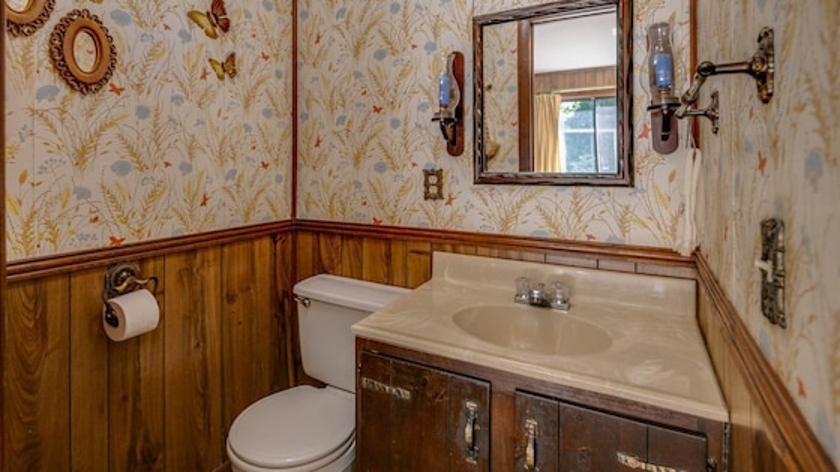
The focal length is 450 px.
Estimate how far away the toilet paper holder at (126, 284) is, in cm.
141.4
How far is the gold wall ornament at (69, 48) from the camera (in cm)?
131.2
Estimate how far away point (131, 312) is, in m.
1.358
